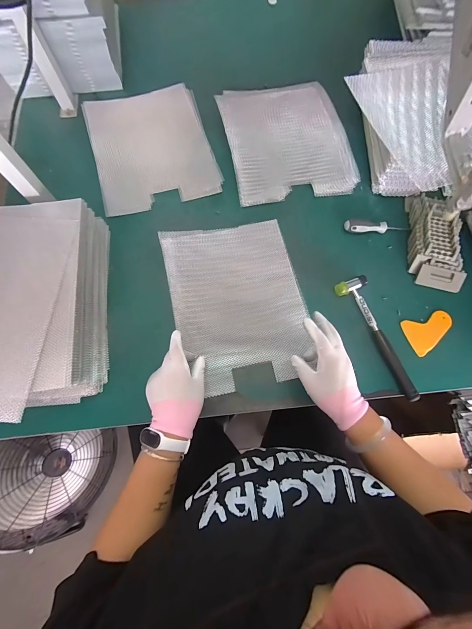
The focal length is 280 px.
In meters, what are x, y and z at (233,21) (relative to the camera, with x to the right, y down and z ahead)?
(-0.008, -0.911, 0.864)

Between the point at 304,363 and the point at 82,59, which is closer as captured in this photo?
the point at 304,363

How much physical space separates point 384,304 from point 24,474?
1.050m

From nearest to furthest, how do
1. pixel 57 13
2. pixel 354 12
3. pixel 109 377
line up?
pixel 109 377 → pixel 57 13 → pixel 354 12

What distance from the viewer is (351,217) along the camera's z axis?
0.604 m

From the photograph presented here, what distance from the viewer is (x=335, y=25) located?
822 millimetres

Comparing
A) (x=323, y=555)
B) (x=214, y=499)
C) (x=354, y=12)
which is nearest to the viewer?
(x=323, y=555)

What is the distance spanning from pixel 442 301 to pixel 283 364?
348 millimetres

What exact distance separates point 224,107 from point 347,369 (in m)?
0.629

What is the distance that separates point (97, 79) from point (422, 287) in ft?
2.903

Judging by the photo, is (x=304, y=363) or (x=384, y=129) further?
(x=384, y=129)

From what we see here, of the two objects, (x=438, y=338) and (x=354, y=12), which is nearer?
(x=438, y=338)

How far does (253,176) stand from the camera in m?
0.606

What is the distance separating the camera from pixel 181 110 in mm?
675

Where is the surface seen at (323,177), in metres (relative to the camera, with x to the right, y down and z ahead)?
(0.194, -0.306, 0.619)

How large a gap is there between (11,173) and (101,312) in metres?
0.270

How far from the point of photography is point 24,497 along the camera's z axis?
783mm

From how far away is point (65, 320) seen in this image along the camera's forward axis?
0.432 m

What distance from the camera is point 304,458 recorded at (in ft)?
1.116

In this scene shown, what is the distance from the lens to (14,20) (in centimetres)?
52.8

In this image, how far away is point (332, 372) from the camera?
1.390 feet

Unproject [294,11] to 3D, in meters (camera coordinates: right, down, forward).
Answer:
(0.176, -0.906, 0.831)

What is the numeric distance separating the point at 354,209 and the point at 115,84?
662 millimetres
